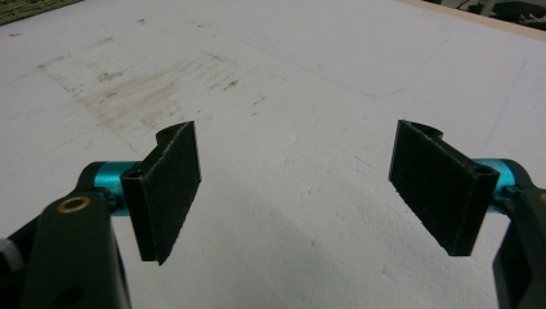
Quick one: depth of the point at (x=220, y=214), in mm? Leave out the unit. 165
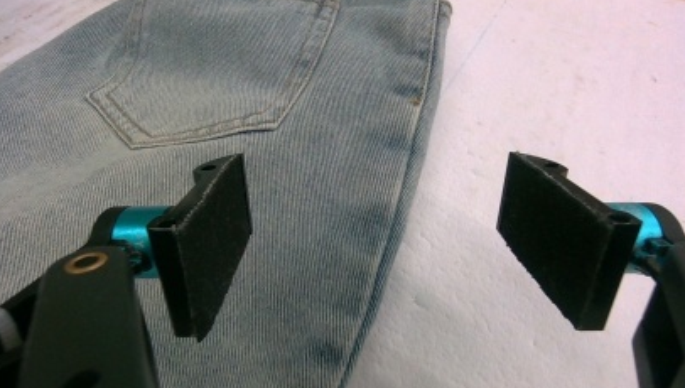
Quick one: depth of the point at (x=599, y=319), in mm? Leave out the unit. 78
